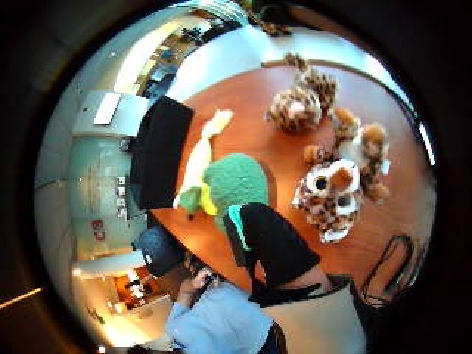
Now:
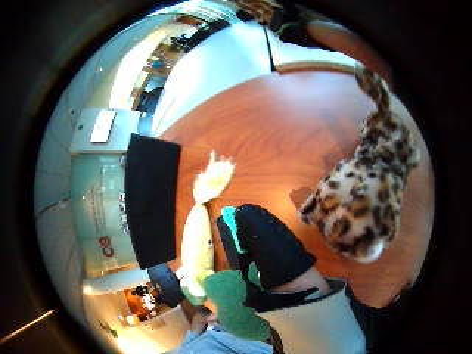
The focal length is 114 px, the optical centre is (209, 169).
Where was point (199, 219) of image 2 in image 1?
[204, 147]
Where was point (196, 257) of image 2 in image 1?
[198, 173]
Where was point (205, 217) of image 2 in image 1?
[208, 148]
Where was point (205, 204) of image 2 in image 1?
[210, 139]
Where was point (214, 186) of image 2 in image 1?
[218, 126]
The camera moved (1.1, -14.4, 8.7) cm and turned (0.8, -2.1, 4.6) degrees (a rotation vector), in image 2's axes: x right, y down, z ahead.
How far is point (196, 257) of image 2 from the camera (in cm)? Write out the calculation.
In image 1: (198, 173)
Lens distortion: too large to triangulate
Estimated depth ≈ 17.8 cm
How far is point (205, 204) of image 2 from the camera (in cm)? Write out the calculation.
In image 1: (210, 139)
Lens distortion: small
Without the rotation = (210, 139) rotated by (-0.8, 2.1, -4.6) degrees = (212, 141)
Disparity in y = 141 − 204 = -63 px
Pixels from centre = 141 − 169 = -28 px
Depth = (focal length × move down − pixels from centre × move ahead) / disparity = (114 × (-14.4) − (-28) × 8.7) / (-63) = (-1641.6 − (-243.6)) / (-63) = -1398 / (-63) = 22.2 cm
